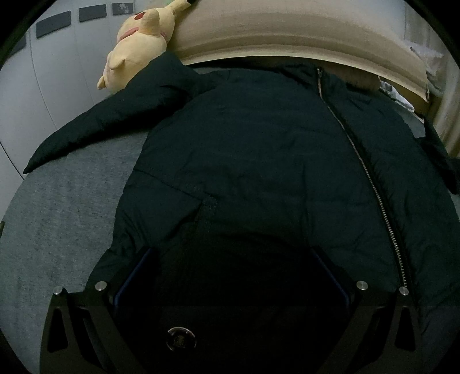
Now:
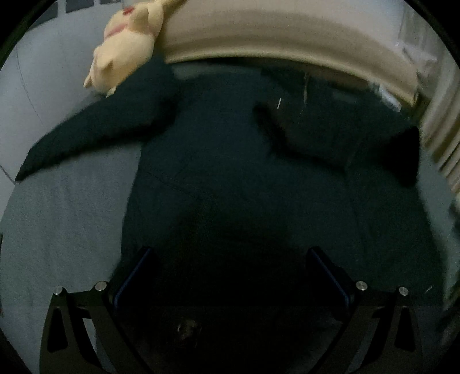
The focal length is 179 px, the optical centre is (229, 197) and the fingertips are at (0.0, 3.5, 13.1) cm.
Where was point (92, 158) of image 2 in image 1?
[97, 152]
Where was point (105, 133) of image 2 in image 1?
[113, 121]
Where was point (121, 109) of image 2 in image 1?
[129, 99]
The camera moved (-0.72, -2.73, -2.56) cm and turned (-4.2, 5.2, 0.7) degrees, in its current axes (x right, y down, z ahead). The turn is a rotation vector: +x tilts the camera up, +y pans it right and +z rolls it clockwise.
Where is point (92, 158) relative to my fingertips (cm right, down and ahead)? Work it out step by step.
In image 1: (97, 152)
Lens distortion: too large to triangulate
Depth by eye ≈ 20.0 cm
Right of the camera ≈ -20.1 cm
Down from the camera ≈ -5.7 cm
Offset = (right, down, depth) - fingertips = (-20.1, -5.7, 20.0) - (0.0, 3.5, 13.1) = (-20.1, -9.2, 6.9) cm
Between the fingers? no
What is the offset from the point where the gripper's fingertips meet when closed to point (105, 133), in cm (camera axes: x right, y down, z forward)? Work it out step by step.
In image 1: (113, 121)
Lens distortion: too large to triangulate
Depth by eye ≈ 19.9 cm
Right of the camera ≈ -17.8 cm
Down from the camera ≈ -9.3 cm
Offset = (right, down, depth) - fingertips = (-17.8, -9.3, 19.9) - (0.0, 3.5, 13.1) = (-17.8, -12.8, 6.8) cm
Between the fingers? no
